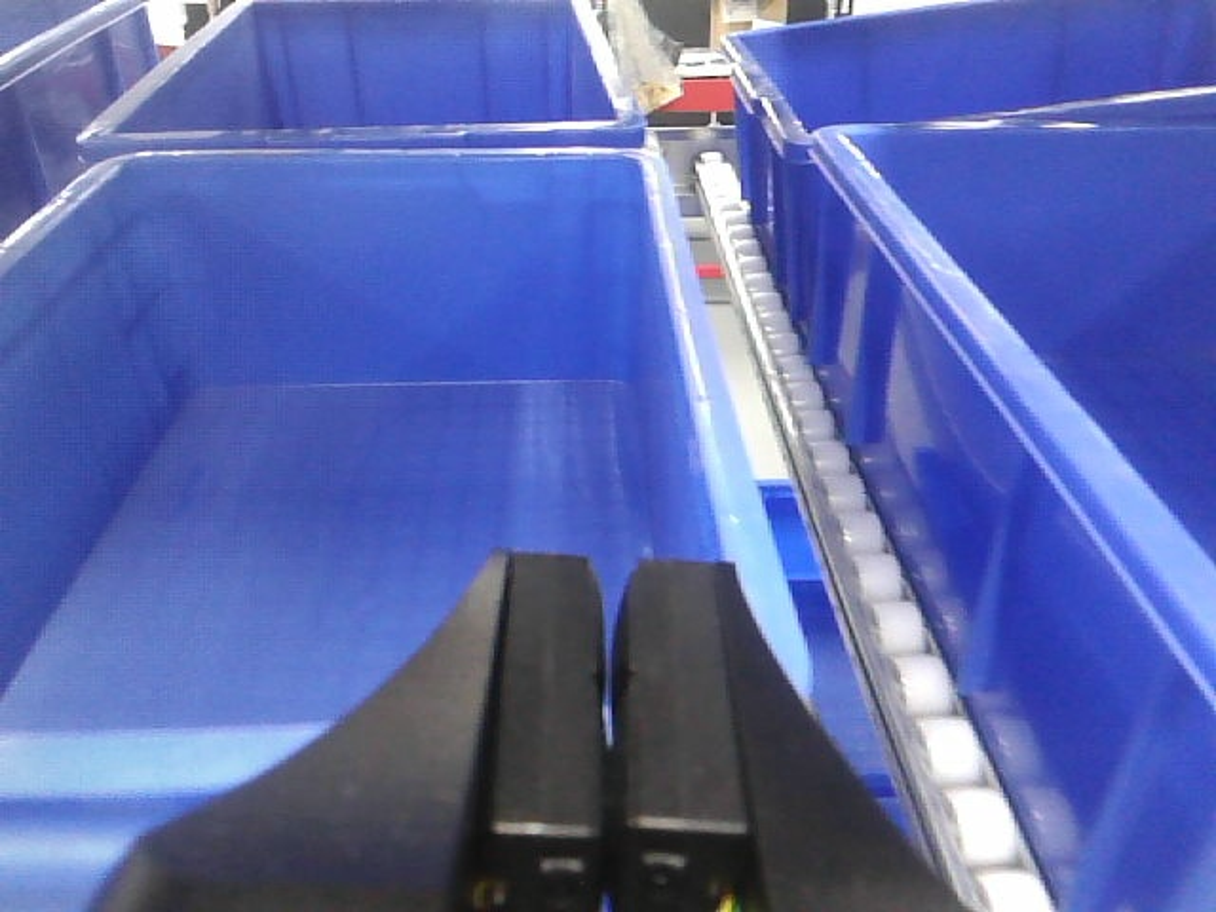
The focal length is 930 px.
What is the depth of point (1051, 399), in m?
0.33
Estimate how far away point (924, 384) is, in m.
0.45
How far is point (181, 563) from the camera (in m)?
0.49
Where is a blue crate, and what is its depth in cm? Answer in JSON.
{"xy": [301, 75], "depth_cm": 102.0}
